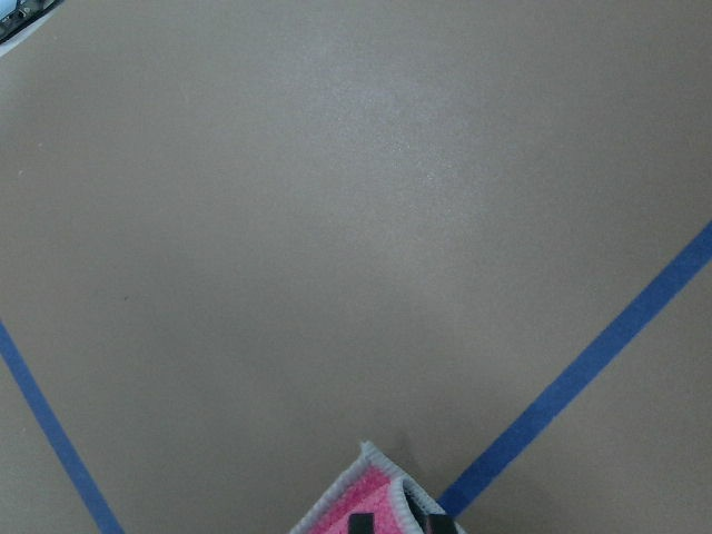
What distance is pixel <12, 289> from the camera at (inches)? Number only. 12.0
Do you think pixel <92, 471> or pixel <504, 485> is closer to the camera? pixel <504, 485>
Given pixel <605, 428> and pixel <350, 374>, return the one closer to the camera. pixel <605, 428>
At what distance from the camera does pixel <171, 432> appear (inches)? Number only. 9.9
